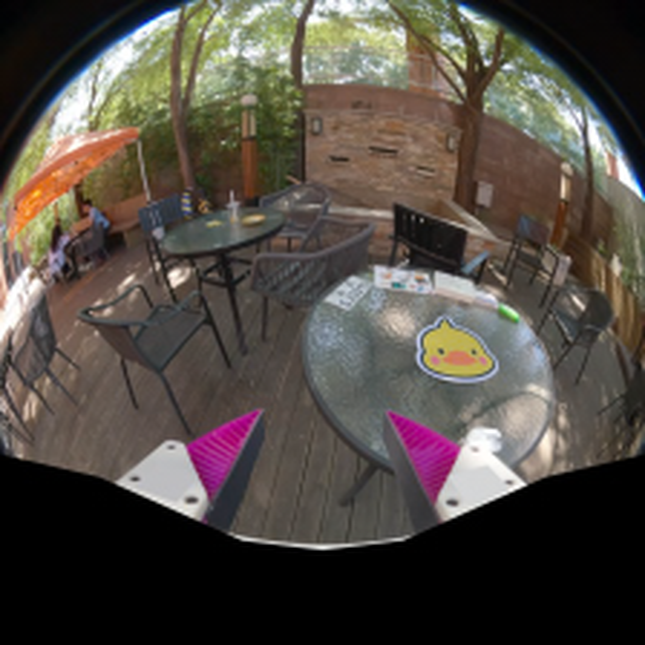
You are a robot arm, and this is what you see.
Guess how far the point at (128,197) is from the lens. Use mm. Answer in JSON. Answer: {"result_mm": 3593}
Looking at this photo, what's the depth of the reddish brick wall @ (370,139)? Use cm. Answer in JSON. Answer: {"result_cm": 326}
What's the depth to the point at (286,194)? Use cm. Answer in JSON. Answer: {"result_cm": 221}
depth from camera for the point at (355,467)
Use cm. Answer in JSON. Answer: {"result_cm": 101}
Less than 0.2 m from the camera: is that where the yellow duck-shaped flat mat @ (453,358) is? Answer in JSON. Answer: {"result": false}
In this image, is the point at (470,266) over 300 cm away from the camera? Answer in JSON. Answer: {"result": false}
